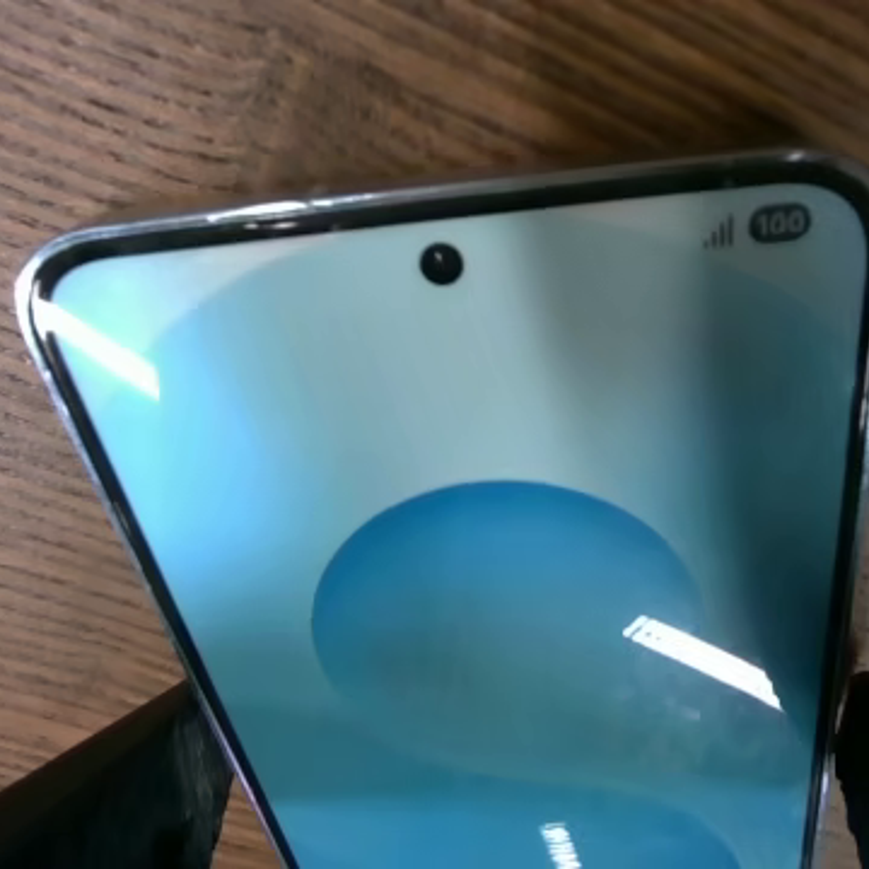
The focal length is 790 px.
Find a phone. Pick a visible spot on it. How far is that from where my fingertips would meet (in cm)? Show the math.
Where the fingertips would meet: at (539, 714), depth: about 9.5 cm
Phone: at (467, 411), depth: about 6.8 cm
Ahead = object depth - fingertip depth = 6.8 - 9.5 = -2.7 cm
Right of the fingertips: about -0.6 cm
Down from the fingertips: about -3.6 cm
Distance = sqrt(ahead^2 + right^2 + down^2) = sqrt((-2.7)^2 + (-0.6)^2 + (-3.6)^2) = 4.5 cm
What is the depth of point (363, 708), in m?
0.09
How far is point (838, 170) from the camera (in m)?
0.06
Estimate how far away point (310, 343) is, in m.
0.07
